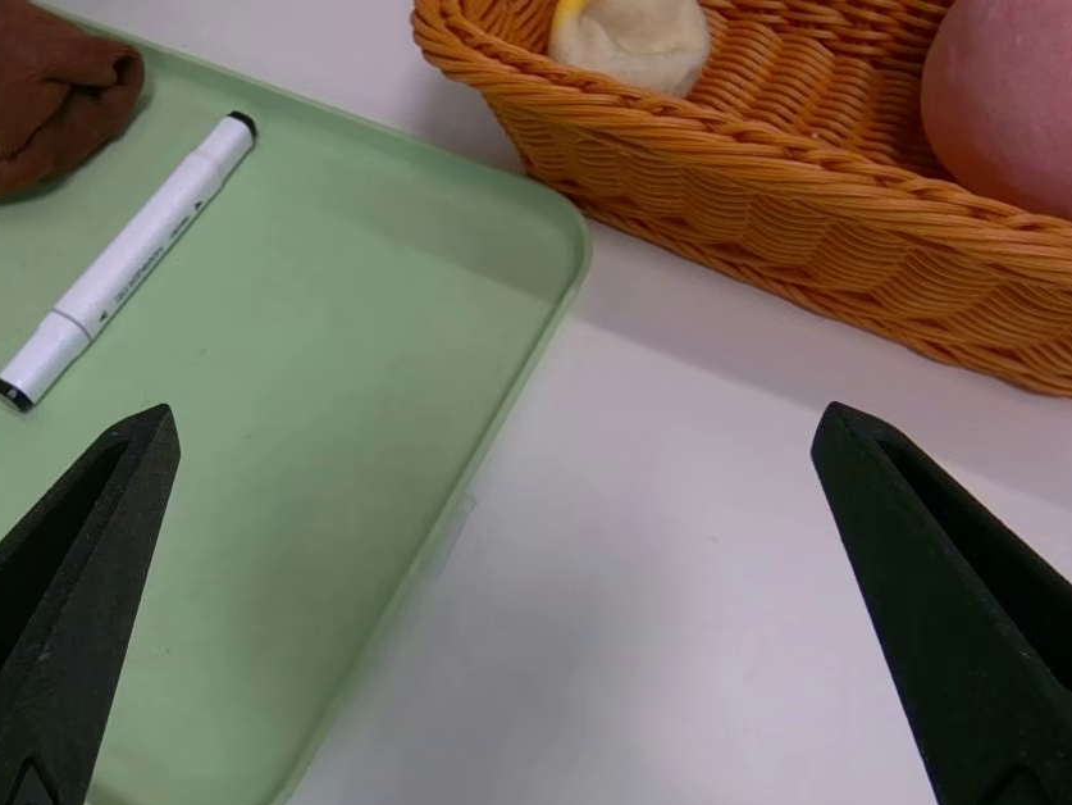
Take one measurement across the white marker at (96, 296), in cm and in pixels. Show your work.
Actual span ≈ 14.9 cm
Opposite edges: (8, 402), (246, 117)
Apparent span = sqrt((246 - 8)^2 + (402 - 117)^2) = 371 px
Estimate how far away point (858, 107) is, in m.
0.340
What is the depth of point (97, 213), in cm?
34.1
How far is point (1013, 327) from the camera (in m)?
0.259
